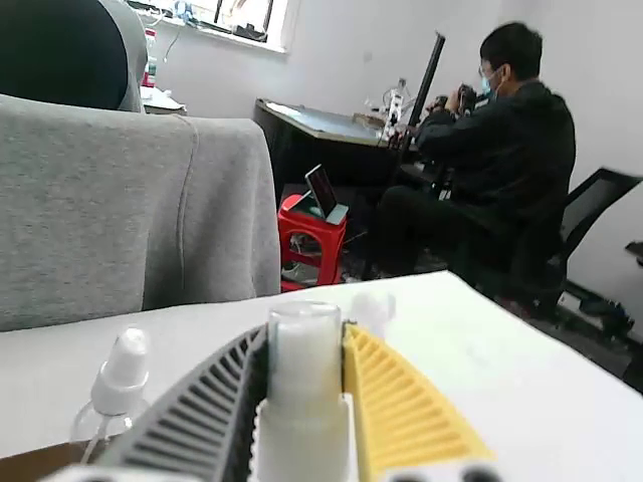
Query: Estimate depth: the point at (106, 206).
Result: 1.6 ft.
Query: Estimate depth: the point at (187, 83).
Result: 8.0 ft.
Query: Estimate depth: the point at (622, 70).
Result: 7.7 ft.
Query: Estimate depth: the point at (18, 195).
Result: 1.4 ft.
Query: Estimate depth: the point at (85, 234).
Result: 1.6 ft.
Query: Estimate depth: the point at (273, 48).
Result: 8.5 ft.
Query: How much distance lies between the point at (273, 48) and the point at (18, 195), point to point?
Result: 7.9 ft.
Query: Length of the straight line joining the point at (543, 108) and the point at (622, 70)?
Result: 4.1 ft.
